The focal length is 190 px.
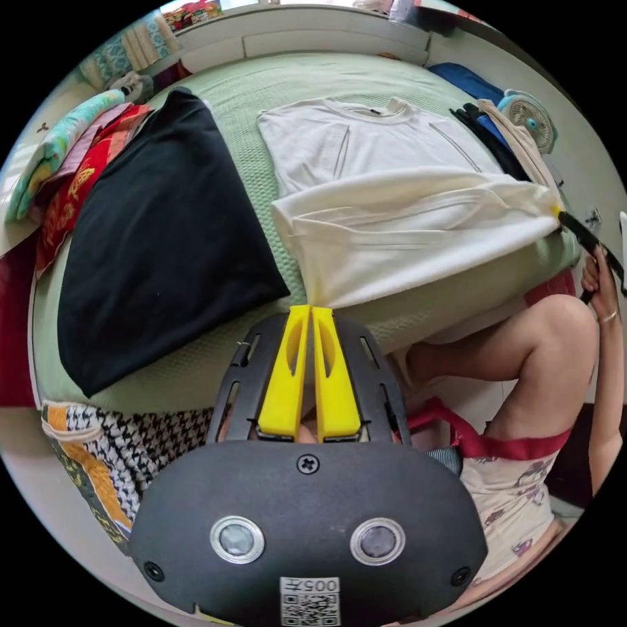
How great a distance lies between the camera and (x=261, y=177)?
20.7 centimetres

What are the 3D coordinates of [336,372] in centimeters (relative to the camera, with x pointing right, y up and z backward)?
(1.0, -2.6, -8.1)

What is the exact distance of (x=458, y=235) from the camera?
0.675 feet

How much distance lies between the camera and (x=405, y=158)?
0.717ft

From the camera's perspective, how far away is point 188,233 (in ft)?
0.501

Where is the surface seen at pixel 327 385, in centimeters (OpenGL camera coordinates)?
(0.6, -3.0, -7.6)

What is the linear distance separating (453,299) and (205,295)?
0.950 feet

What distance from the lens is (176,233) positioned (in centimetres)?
15.0

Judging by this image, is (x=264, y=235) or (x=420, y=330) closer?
(x=264, y=235)

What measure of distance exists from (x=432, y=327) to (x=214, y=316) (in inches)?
10.21

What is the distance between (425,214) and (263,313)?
0.236m

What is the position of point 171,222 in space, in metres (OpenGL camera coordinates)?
(-0.143, 0.092, -0.149)

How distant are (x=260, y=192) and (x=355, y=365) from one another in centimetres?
22.9

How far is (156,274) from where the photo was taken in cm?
14.6

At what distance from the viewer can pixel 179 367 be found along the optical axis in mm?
189

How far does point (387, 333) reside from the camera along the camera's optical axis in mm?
208

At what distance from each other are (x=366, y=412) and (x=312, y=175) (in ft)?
0.845

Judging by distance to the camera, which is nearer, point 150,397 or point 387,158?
point 150,397

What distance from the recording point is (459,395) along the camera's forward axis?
0.593m

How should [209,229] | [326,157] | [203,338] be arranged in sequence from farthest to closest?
[326,157] > [203,338] > [209,229]

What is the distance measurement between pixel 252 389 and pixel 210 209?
0.572 feet

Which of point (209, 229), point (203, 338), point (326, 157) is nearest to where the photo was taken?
point (209, 229)

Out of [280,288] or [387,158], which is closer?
[280,288]
